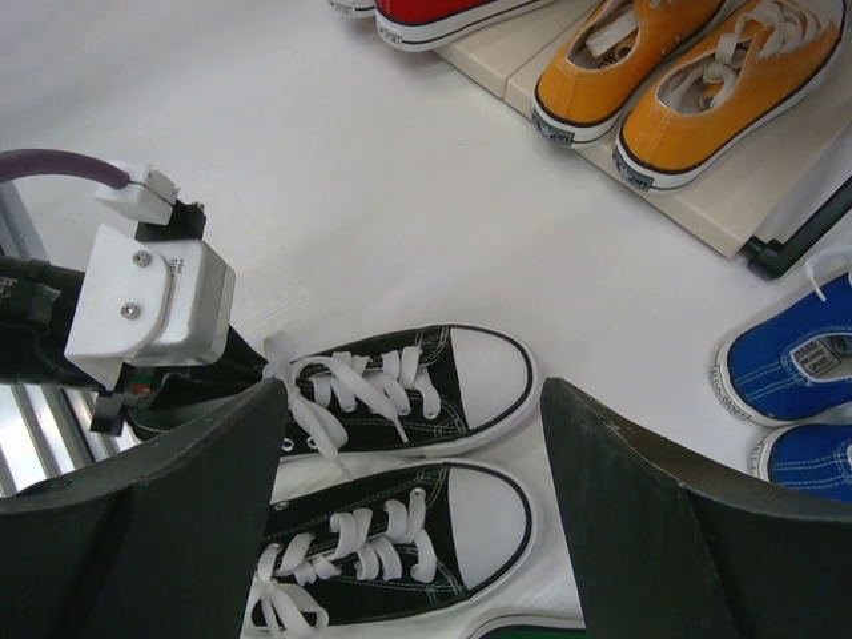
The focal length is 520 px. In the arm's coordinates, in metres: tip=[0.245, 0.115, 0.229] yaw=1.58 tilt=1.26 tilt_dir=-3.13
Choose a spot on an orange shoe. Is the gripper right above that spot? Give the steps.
Orange shoe: pixel (774, 52)
Going straight down, the gripper lands at: (418, 470)
Error right in the image ≈ 0.245 m
Error up in the image ≈ 0.275 m
Image right, in the arm's axes = (cos(yaw), sin(yaw)) = (cos(1.58), sin(1.58)) = (-0.009, 1.000)
Image up, in the arm's axes = (-sin(yaw), cos(yaw)) = (-1.000, -0.009)
Move = error right × image right + error up × image up = 0.245 × (-0.009, 1.000) + 0.275 × (-1.000, -0.009) = (-0.277, 0.243) m
Goal = tip + move = (0.245, 0.115) + (-0.277, 0.243) = (-0.032, 0.358) m
Distance to move = √((-0.277)² + 0.243²) = 0.368 m
Lined up (within 0.02 m)? 0.368 ≥ 0.02, so no
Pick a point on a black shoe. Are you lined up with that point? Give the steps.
Black shoe: pixel (413, 539)
Going straight down, the gripper lands at: (418, 470)
Error right in the image ≈ -0.002 m
Error up in the image ≈ -0.039 m
Image right, in the arm's axes = (cos(yaw), sin(yaw)) = (cos(1.58), sin(1.58)) = (-0.009, 1.000)
Image up, in the arm's axes = (-sin(yaw), cos(yaw)) = (-1.000, -0.009)
Move = error right × image right + error up × image up = -0.002 × (-0.009, 1.000) + (-0.039) × (-1.000, -0.009) = (0.039, -0.002) m
Goal = tip + move = (0.245, 0.115) + (0.039, -0.002) = (0.284, 0.113) m
Distance to move = √(0.039² + (-0.002)²) = 0.039 m
Lined up (within 0.02 m)? 0.039 ≥ 0.02, so no
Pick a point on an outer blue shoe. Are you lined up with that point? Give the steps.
Outer blue shoe: pixel (806, 458)
Going straight down, the gripper lands at: (418, 470)
Error right in the image ≈ 0.225 m
Error up in the image ≈ 0.005 m
Image right, in the arm's axes = (cos(yaw), sin(yaw)) = (cos(1.58), sin(1.58)) = (-0.009, 1.000)
Image up, in the arm's axes = (-sin(yaw), cos(yaw)) = (-1.000, -0.009)
Move = error right × image right + error up × image up = 0.225 × (-0.009, 1.000) + 0.005 × (-1.000, -0.009) = (-0.007, 0.225) m
Goal = tip + move = (0.245, 0.115) + (-0.007, 0.225) = (0.238, 0.340) m
Distance to move = √((-0.007)² + 0.225²) = 0.225 m
Lined up (within 0.02 m)? 0.225 ≥ 0.02, so no
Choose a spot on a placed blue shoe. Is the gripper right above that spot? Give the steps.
Placed blue shoe: pixel (782, 372)
Going straight down, the gripper lands at: (418, 470)
Error right in the image ≈ 0.211 m
Error up in the image ≈ 0.052 m
Image right, in the arm's axes = (cos(yaw), sin(yaw)) = (cos(1.58), sin(1.58)) = (-0.009, 1.000)
Image up, in the arm's axes = (-sin(yaw), cos(yaw)) = (-1.000, -0.009)
Move = error right × image right + error up × image up = 0.211 × (-0.009, 1.000) + 0.052 × (-1.000, -0.009) = (-0.054, 0.211) m
Goal = tip + move = (0.245, 0.115) + (-0.054, 0.211) = (0.191, 0.326) m
Distance to move = √((-0.054)² + 0.211²) = 0.218 m
Lined up (within 0.02 m)? 0.218 ≥ 0.02, so no
